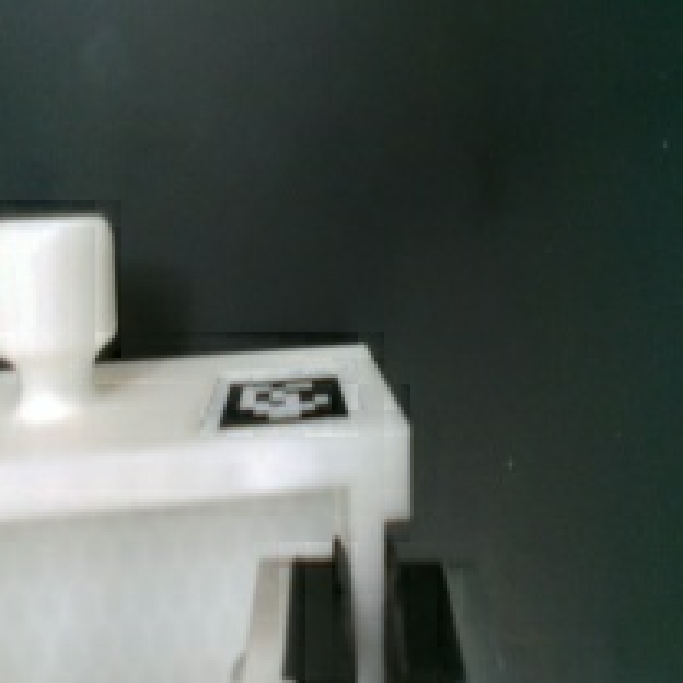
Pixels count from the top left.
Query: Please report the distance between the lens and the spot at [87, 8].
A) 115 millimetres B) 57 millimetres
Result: A)
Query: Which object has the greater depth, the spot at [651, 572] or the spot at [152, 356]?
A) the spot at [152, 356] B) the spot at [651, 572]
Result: B)
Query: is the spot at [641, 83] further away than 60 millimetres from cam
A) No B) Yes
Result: B)
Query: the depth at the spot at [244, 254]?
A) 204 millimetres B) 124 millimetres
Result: B)
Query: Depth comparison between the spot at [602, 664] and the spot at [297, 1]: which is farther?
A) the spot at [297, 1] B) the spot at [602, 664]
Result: B)
